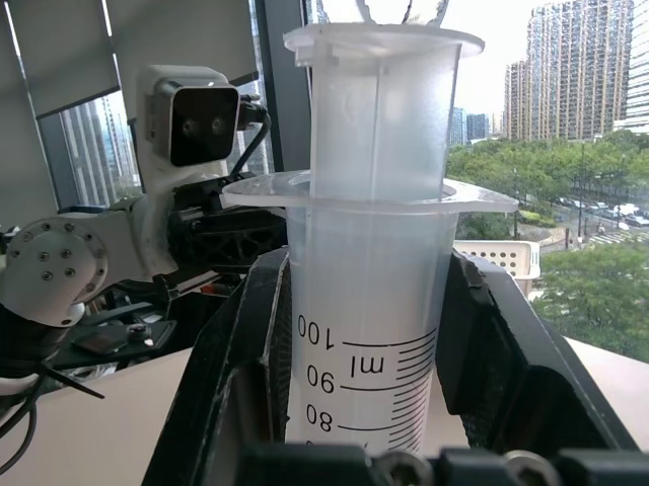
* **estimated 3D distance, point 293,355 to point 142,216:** 172 mm.
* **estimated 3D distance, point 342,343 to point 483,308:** 28 mm.
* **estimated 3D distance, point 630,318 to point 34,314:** 975 mm.
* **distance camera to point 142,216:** 227 mm.
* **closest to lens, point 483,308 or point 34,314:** Point 483,308.
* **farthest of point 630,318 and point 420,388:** Point 630,318.
